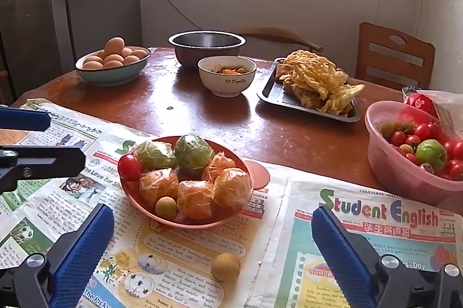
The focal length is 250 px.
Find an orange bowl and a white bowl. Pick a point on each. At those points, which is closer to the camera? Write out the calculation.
Orange bowl: pixel (260, 176), depth ≈ 28.1 cm
White bowl: pixel (223, 85), depth ≈ 45.9 cm
Comparison: 28.1 < 45.9
Closer: orange bowl
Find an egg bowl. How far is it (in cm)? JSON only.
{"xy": [124, 74], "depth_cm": 51.4}
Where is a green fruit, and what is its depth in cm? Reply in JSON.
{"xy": [430, 150], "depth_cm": 23.5}
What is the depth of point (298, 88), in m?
0.48
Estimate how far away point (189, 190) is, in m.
0.24
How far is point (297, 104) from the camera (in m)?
0.48
